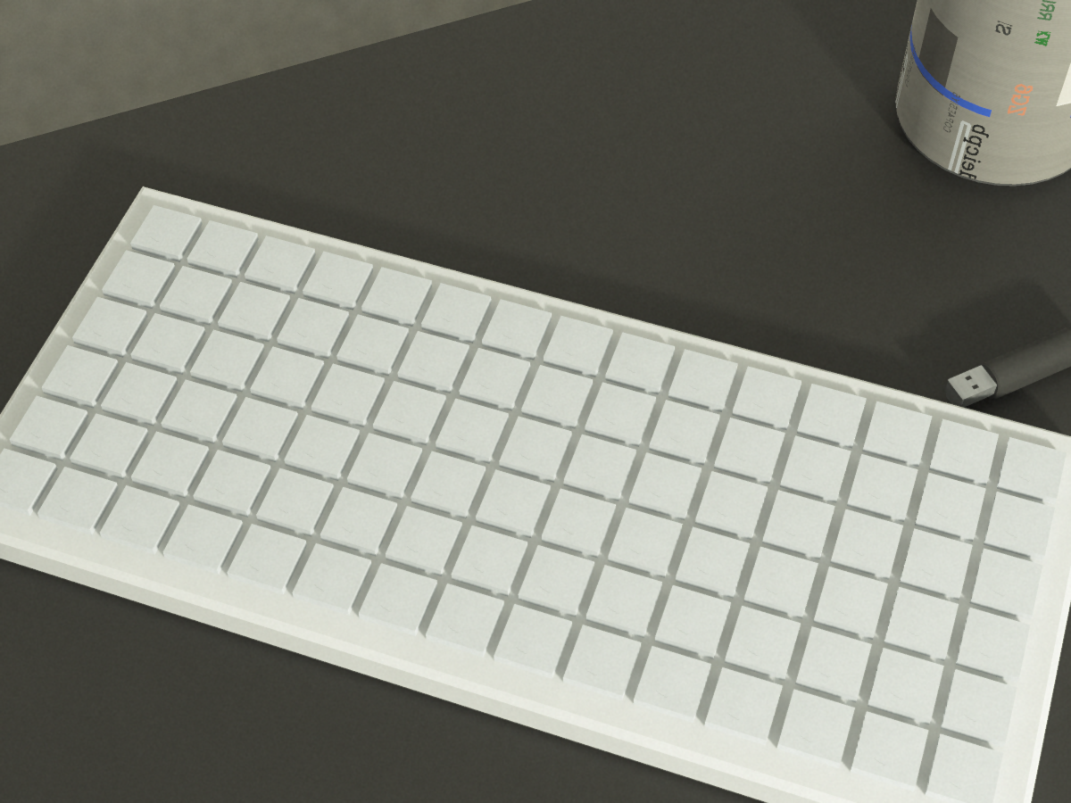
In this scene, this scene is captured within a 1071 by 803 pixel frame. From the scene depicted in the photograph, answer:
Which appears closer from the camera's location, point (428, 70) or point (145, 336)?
point (145, 336)

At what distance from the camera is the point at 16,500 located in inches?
19.27

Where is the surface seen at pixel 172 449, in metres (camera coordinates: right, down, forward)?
(-0.102, 0.013, 0.499)

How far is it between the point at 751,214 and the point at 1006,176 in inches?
3.21

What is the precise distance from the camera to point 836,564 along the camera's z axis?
480mm

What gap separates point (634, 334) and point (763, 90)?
12.4 centimetres

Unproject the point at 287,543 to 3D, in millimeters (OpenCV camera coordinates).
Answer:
(-67, 39, 481)

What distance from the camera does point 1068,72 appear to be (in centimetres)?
53.0

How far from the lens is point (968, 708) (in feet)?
1.49

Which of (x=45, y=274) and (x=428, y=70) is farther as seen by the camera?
(x=428, y=70)

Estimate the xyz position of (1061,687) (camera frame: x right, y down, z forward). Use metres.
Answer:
(0.140, 0.076, 0.475)

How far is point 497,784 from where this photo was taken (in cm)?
46.0

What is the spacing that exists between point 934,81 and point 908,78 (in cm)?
1.9

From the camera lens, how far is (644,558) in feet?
1.57

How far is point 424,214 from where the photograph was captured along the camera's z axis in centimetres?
57.0

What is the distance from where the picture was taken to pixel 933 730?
45.3 centimetres

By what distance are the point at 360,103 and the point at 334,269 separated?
8.7 centimetres

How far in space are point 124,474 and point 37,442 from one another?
0.089ft

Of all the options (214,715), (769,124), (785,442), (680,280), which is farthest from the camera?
(769,124)

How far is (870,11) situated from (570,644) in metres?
0.28

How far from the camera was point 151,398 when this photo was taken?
509 mm

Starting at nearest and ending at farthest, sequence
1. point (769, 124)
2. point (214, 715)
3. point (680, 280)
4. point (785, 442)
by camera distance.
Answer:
point (214, 715)
point (785, 442)
point (680, 280)
point (769, 124)

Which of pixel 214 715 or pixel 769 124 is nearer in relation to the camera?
pixel 214 715
